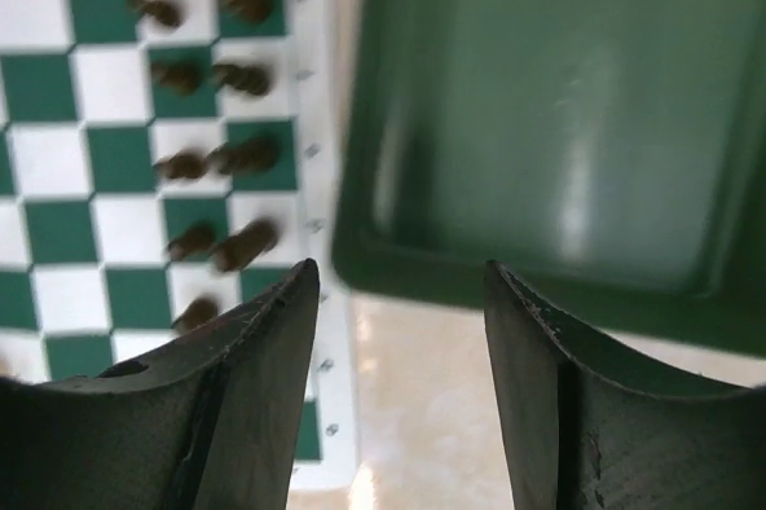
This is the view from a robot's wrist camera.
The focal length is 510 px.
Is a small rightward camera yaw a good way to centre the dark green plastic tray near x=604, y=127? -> Yes
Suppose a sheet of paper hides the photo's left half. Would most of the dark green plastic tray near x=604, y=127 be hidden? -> No
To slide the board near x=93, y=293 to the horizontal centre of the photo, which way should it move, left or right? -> Right
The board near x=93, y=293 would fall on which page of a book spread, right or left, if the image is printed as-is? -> Left
